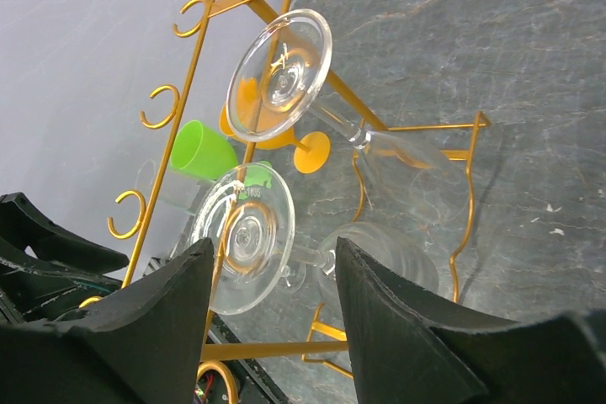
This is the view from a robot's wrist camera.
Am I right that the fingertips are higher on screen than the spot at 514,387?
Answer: yes
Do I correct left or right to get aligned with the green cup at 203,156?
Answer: left
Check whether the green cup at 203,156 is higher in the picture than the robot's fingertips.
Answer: yes
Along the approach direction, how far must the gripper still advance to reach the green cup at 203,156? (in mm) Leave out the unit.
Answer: 321
